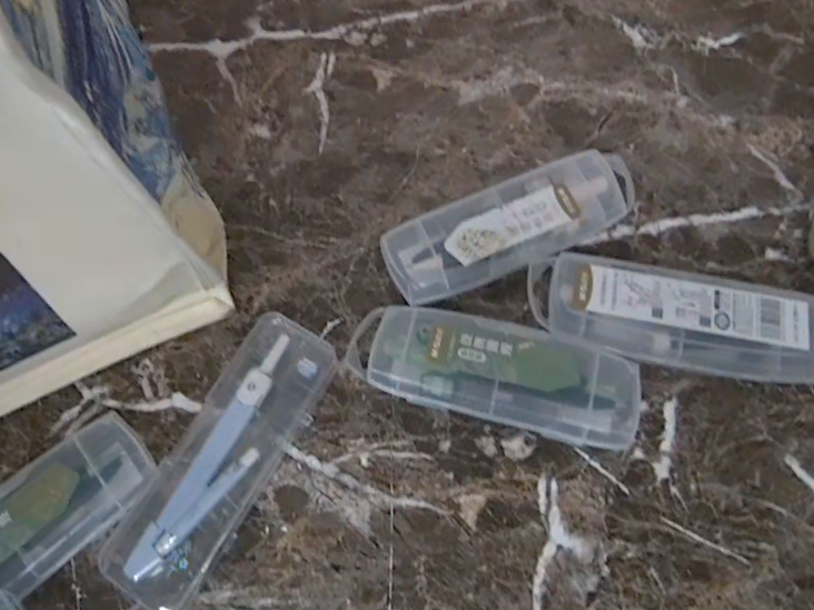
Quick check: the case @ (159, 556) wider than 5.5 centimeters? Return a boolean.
false
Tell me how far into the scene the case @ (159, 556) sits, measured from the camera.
I'd say 33.3 centimeters.
